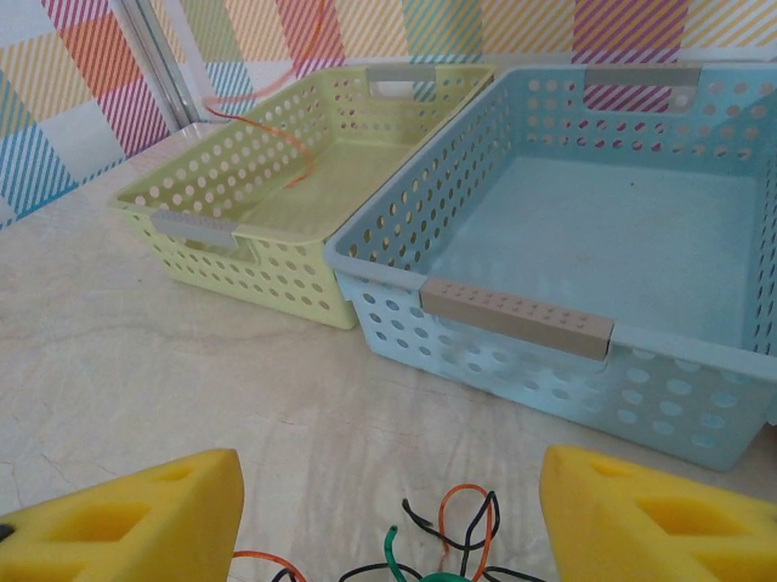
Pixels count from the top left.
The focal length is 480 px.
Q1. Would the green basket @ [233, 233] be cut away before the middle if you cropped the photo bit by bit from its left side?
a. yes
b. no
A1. a

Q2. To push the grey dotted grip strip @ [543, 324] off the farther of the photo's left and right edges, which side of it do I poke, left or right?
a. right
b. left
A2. a

